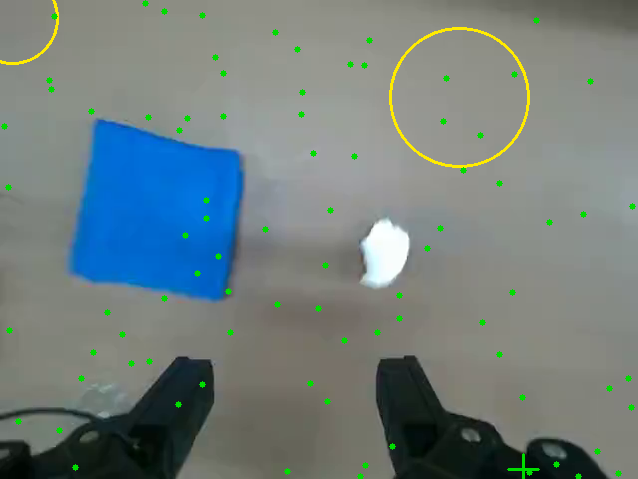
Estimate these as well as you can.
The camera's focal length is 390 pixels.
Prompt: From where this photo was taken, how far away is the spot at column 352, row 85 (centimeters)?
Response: 46.6 cm

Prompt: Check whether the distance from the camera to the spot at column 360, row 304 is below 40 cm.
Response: No

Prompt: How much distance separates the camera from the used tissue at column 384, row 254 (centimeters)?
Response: 47.2 cm

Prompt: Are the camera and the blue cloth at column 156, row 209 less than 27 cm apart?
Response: No

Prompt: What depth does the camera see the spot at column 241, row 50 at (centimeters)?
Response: 45.4 cm

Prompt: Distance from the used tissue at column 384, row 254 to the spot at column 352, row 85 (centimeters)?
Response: 20.9 cm

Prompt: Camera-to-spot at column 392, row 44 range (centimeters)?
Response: 46.3 cm

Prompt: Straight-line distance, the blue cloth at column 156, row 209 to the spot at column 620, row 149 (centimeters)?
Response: 59.1 cm

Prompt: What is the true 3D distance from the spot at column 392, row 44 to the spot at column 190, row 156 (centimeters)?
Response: 27.6 cm

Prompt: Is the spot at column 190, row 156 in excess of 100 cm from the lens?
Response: No

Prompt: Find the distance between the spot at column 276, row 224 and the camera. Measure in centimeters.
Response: 48.3 cm

